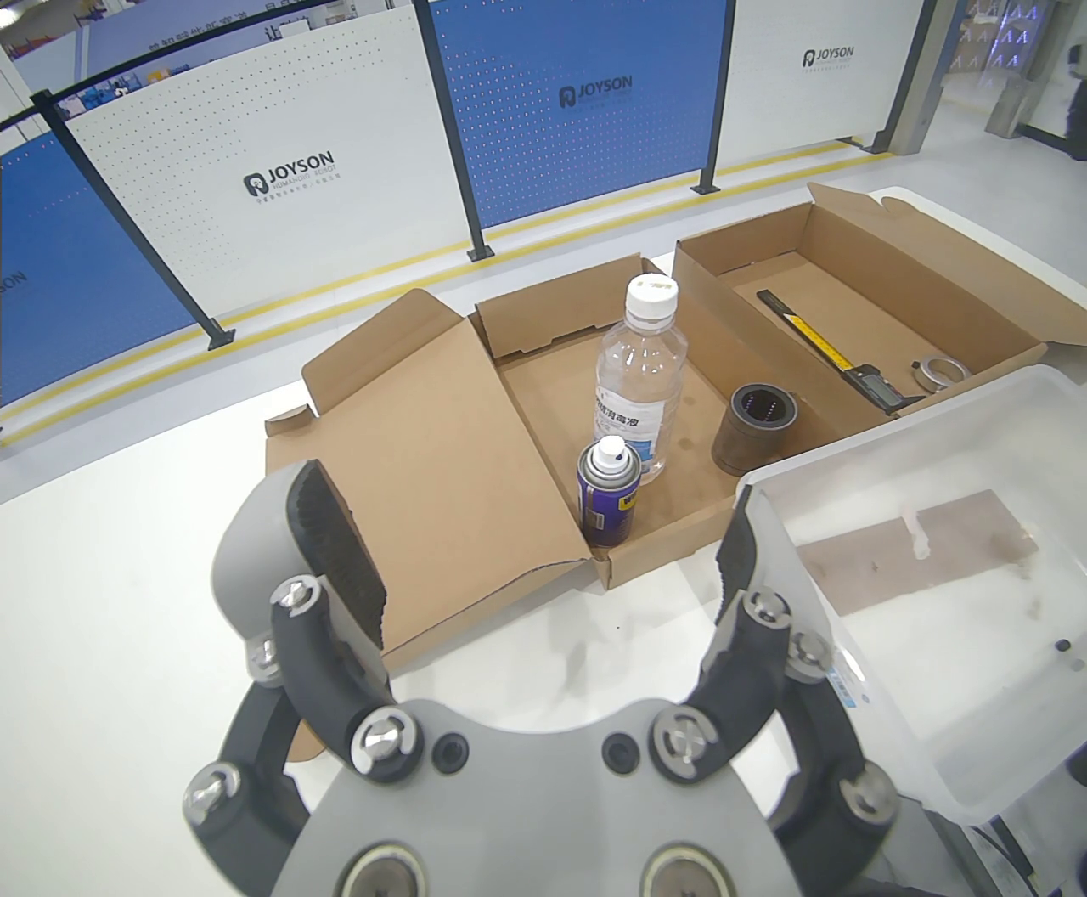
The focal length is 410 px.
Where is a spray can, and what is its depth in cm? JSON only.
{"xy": [607, 500], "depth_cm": 27.9}
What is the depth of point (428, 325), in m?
0.438
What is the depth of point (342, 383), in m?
0.447
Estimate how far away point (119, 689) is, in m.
0.320
